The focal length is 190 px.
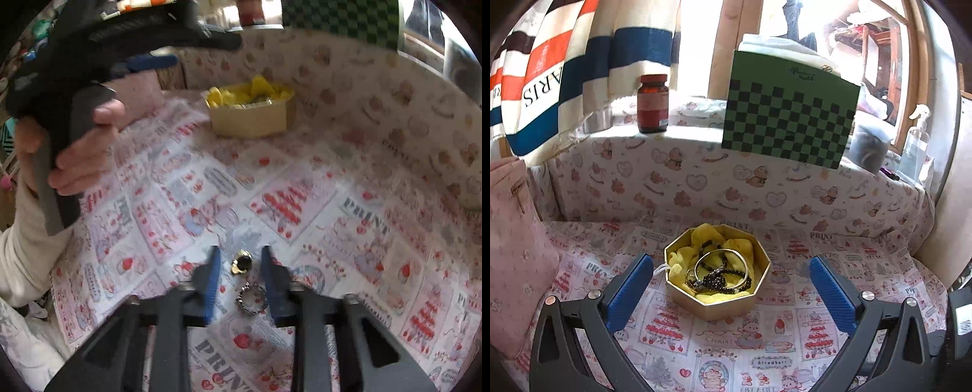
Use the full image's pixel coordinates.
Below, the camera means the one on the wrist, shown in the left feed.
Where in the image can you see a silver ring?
(252,297)

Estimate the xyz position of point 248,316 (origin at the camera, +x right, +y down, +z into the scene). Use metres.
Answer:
(0.005, 0.074, 0.106)

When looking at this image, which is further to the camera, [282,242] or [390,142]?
[390,142]

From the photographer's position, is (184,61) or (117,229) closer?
(117,229)

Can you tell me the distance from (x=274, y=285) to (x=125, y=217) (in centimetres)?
16.1

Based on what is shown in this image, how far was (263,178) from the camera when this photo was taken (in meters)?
0.177

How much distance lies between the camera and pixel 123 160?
0.235m

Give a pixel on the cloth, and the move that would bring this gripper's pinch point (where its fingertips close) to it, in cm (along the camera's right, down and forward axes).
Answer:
(332, 211), offset (7.8, -3.0, 1.9)

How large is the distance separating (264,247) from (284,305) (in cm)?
5.3

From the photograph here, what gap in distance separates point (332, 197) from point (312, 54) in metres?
0.239

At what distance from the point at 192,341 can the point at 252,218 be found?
10.6 cm

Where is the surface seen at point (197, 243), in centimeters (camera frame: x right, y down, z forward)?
(-3.5, 3.2, 14.1)

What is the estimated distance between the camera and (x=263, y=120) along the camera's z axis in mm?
195

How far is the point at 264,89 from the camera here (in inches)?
9.88

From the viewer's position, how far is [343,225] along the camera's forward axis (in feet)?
0.452

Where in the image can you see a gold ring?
[242,263]

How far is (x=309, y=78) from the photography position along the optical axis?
247 mm

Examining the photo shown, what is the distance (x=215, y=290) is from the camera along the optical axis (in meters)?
0.090

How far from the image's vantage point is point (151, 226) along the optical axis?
153 millimetres

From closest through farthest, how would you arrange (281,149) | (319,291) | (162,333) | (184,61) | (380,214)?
(162,333)
(319,291)
(380,214)
(281,149)
(184,61)
